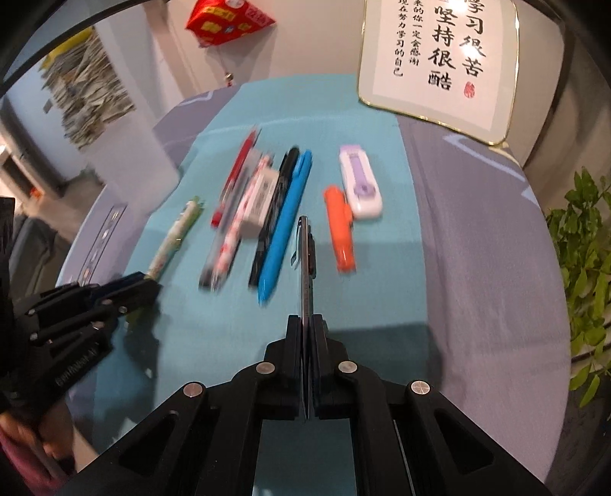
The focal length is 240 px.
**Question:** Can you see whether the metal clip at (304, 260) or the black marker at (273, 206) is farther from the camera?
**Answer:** the black marker

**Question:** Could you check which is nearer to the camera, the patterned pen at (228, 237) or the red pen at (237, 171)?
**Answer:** the patterned pen

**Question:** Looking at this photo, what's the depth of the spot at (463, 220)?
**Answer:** 150mm

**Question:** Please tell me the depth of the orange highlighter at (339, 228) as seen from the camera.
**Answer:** 150mm

